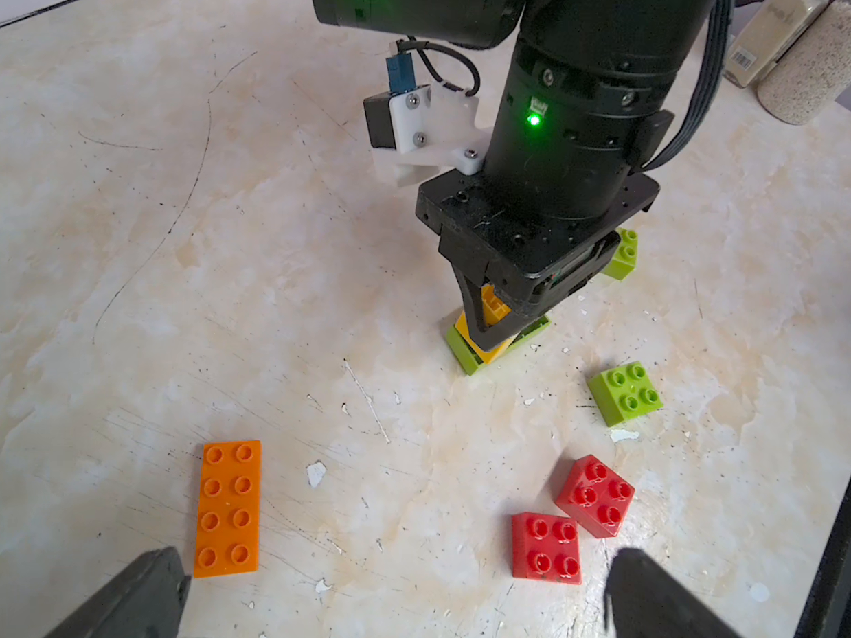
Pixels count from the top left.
> Scanning the image left to right, which of the orange brick located at (232, 461) or the tall lime-green brick located at (626, 397) would the arm reach last?
(A) the tall lime-green brick (B) the orange brick
(A)
> A person stands opposite the camera, facing it. Is 'reach left from the orange brick located at (232, 461)' the right advice for getting the tall lime-green brick located at (626, 397)?
(A) yes (B) no
(A)
